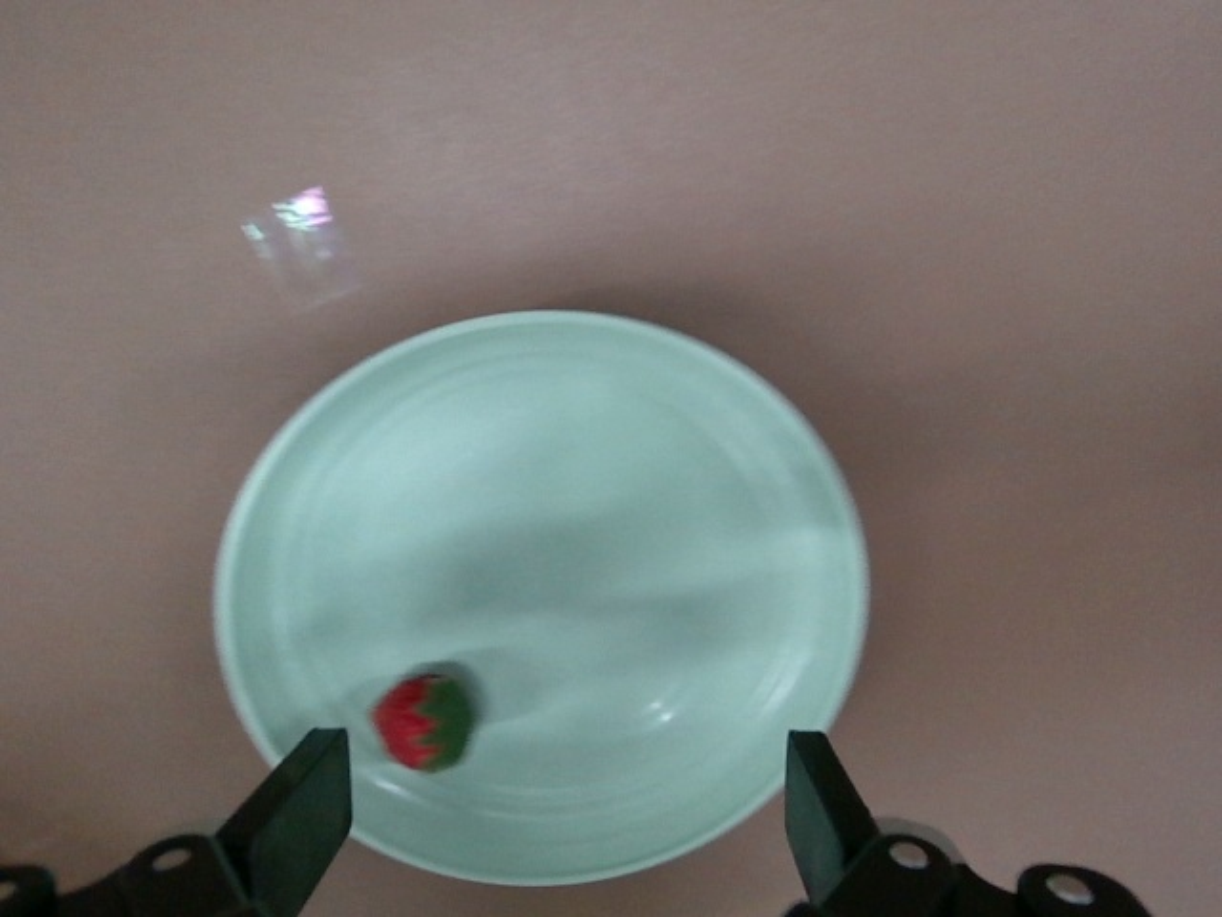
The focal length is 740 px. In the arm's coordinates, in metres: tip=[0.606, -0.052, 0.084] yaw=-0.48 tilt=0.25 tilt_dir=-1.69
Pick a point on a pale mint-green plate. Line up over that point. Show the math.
Pale mint-green plate: at (569, 507)
Spot straight below the gripper: (561, 575)
Offset right in the picture ≈ 0.004 m
Offset up in the picture ≈ 0.023 m
Picture right, in the arm's axes = (cos(yaw), sin(yaw)) = (cos(-0.48), sin(-0.48)) = (0.887, -0.462)
Picture up, in the arm's axes = (-sin(yaw), cos(yaw)) = (0.462, 0.887)
Move = offset right × picture right + offset up × picture up = 0.004 × (0.887, -0.462) + 0.023 × (0.462, 0.887) = (0.014, 0.019) m
Goal = tip + move = (0.606, -0.052) + (0.014, 0.019) = (0.620, -0.033) m
Length of the move = √(0.014² + 0.019²) = 0.024 m
Lined up before the move (within 0.02 m)? 0.024 ≥ 0.02, so no
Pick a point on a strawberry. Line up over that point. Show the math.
Strawberry: at (422, 717)
Spot straight below the gripper: (561, 575)
Offset right in the picture ≈ -0.045 m
Offset up in the picture ≈ -0.033 m
Picture right, in the arm's axes = (cos(yaw), sin(yaw)) = (cos(-0.48), sin(-0.48)) = (0.887, -0.462)
Picture up, in the arm's axes = (-sin(yaw), cos(yaw)) = (0.462, 0.887)
Move = offset right × picture right + offset up × picture up = -0.045 × (0.887, -0.462) + (-0.033) × (0.462, 0.887) = (-0.055, -0.008) m
Goal = tip + move = (0.606, -0.052) + (-0.055, -0.008) = (0.551, -0.060) m
Length of the move = √((-0.055)² + (-0.008)²) = 0.056 m
Lined up before the move (within 0.02 m)? 0.056 ≥ 0.02, so no
